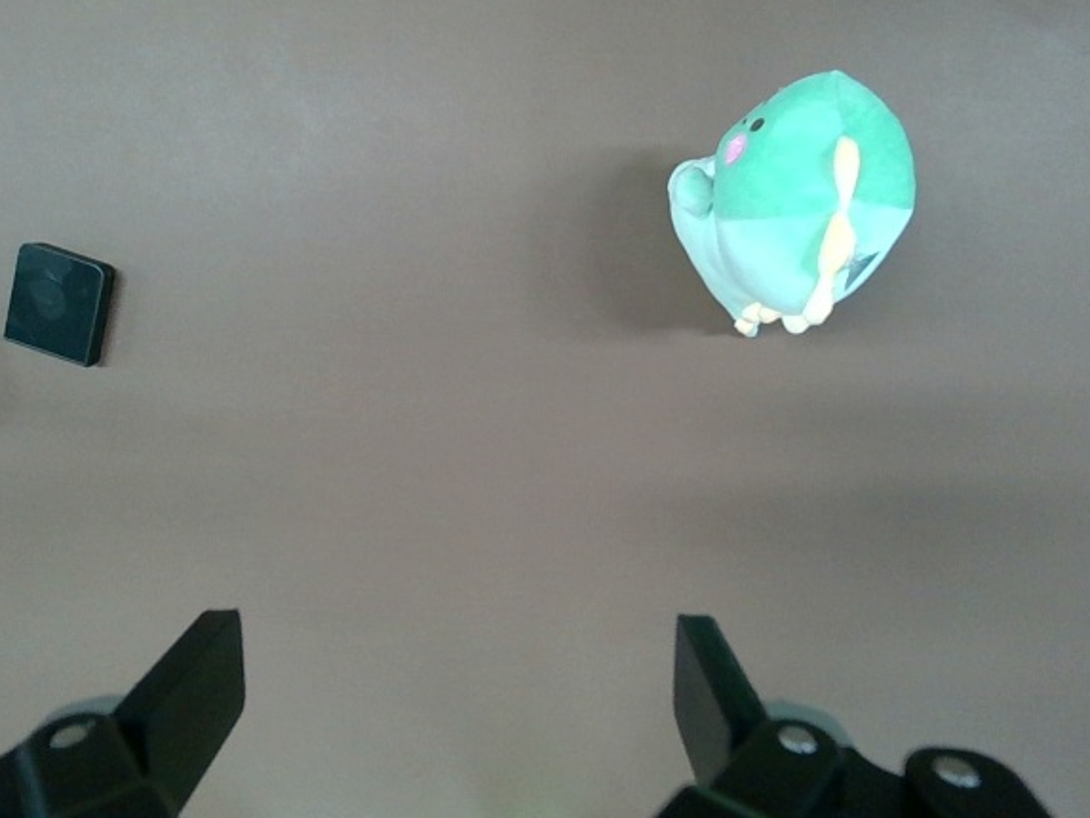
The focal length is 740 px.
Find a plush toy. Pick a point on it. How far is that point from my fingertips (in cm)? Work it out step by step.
Where the fingertips would meet: pixel (466, 632), depth ≈ 16.4 cm
Plush toy: pixel (786, 217), depth ≈ 37.7 cm
Ahead = object depth - fingertip depth = 37.7 - 16.4 = 21.3 cm
Right of the fingertips ≈ 15.1 cm
Down from the fingertips ≈ -13.5 cm
Straight-line distance = √(ahead² + right² + down²) = √(21.3² + 15.1² + (-13.5)²) = 29.4 cm
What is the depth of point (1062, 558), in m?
0.571
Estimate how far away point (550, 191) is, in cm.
55.3
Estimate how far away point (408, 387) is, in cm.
58.8
